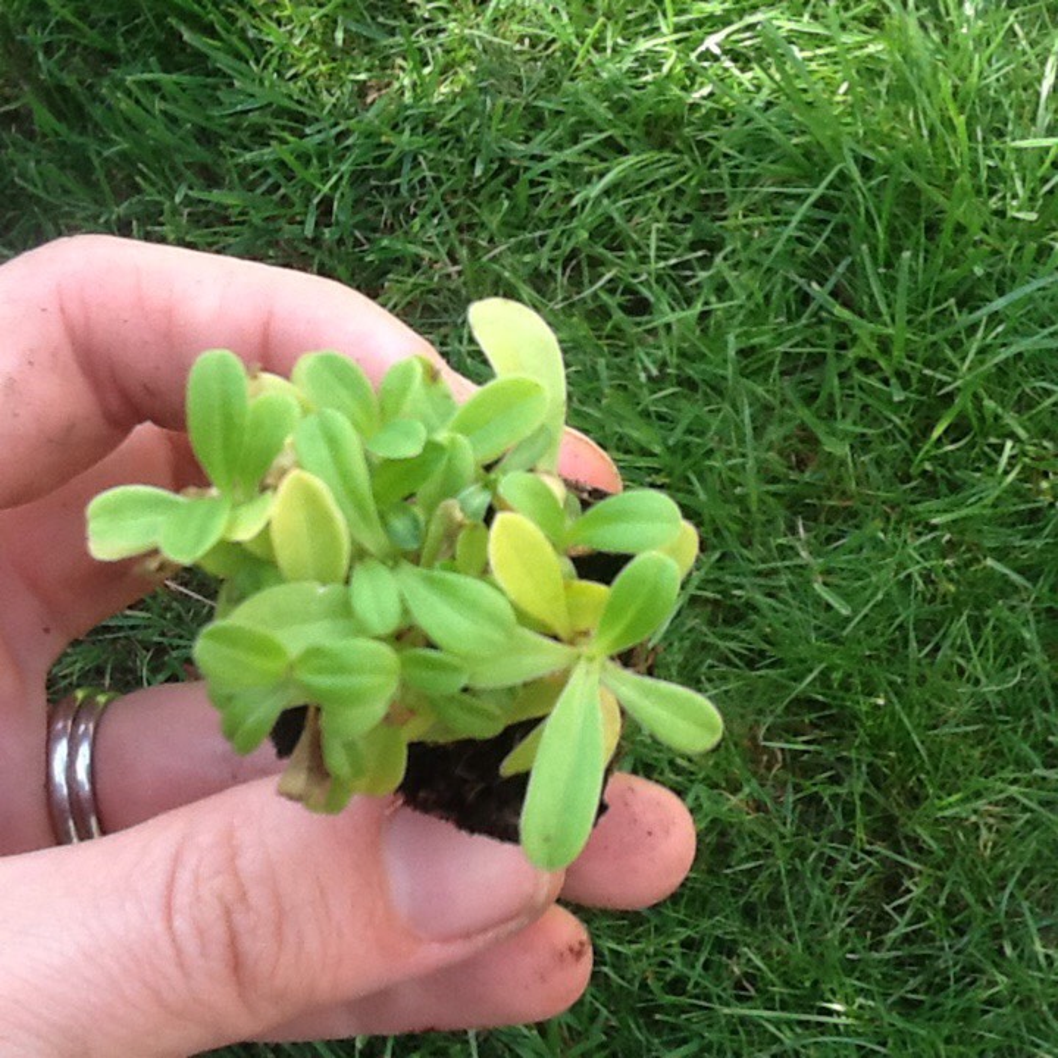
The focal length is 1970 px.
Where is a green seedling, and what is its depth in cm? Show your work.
Position in the image: (419, 576)
Edge pixels: (190, 435), (719, 735)
Apparent size = √((719 - 190)² + (735 - 435)²) = 608 px
True size ≈ 5.2 cm
Distance = focal length · true size / apparent size = 1970 · 5.2 / 608 = 16.8 cm
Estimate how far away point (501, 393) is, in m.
0.176
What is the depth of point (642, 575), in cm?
16.6
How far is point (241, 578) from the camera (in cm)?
17.7
